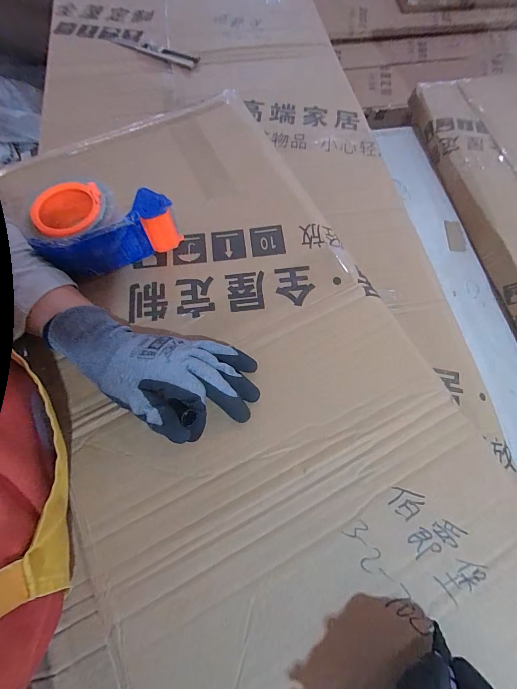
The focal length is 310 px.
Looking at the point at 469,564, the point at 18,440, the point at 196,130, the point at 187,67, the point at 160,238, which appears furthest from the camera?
the point at 187,67

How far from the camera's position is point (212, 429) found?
313 millimetres

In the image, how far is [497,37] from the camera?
1699 millimetres

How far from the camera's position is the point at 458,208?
30.14 inches

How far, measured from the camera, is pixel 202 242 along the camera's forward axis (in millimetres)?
391

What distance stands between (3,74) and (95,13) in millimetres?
1609

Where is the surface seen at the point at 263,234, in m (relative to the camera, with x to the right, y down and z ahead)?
(0.006, -0.137, 0.387)

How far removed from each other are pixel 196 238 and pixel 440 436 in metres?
0.35

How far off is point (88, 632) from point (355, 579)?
0.23 m

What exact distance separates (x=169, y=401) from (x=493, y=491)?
31.7 cm

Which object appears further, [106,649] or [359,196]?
[359,196]

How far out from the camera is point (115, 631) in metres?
0.26

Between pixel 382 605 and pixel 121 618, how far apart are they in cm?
22.2

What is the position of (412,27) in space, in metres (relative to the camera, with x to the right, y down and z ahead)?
(0.827, -1.702, 1.669)

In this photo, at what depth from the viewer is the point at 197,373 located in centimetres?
28.8

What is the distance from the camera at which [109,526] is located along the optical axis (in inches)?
11.30

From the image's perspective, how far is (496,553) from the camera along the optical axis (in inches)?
10.89

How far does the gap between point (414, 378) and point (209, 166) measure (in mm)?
381

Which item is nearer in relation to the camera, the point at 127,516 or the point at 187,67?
the point at 127,516

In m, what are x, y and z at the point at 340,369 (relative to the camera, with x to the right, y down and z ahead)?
(0.088, 0.026, 0.331)

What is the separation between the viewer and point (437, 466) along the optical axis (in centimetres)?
30.2

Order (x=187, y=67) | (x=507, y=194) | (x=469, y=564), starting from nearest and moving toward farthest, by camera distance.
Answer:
1. (x=469, y=564)
2. (x=187, y=67)
3. (x=507, y=194)
